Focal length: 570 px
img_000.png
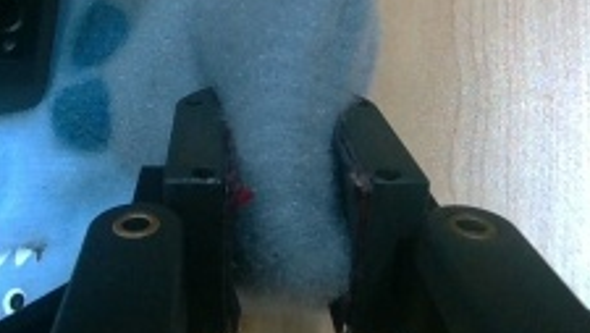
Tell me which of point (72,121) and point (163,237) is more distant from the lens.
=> Point (72,121).
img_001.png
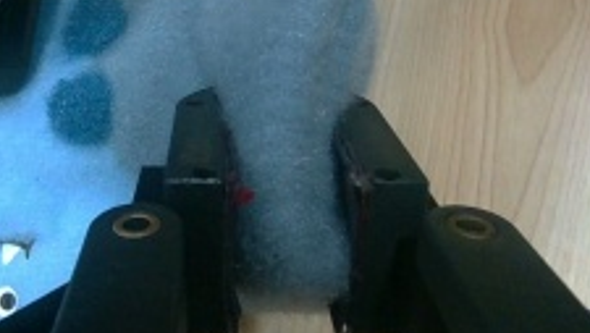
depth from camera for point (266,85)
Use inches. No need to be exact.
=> About 3 inches.
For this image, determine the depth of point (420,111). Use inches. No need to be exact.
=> About 9 inches.
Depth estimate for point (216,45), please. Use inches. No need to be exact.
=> About 4 inches.
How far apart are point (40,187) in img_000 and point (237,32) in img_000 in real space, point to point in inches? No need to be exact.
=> About 2 inches.
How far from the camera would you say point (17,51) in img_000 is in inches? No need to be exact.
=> About 4 inches.
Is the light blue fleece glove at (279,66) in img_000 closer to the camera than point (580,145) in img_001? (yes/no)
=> Yes.
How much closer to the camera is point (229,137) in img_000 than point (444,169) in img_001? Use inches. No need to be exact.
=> 5 inches.
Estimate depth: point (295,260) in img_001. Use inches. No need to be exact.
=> About 3 inches.
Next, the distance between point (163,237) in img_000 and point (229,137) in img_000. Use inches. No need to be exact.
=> About 1 inch.
